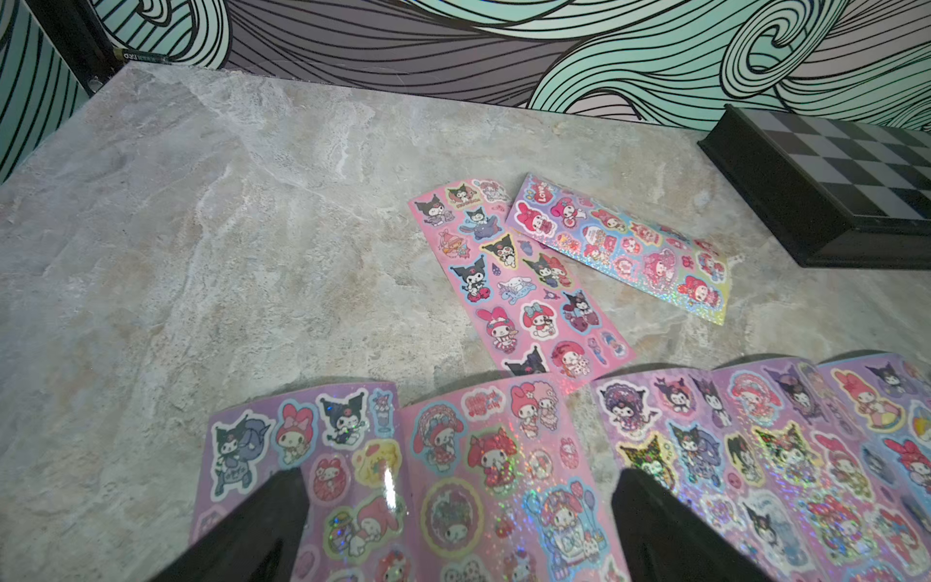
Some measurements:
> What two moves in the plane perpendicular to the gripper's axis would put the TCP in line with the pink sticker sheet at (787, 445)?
Move the gripper 0.190 meters to the right and 0.069 meters down.
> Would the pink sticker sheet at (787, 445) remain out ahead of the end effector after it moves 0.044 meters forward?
yes
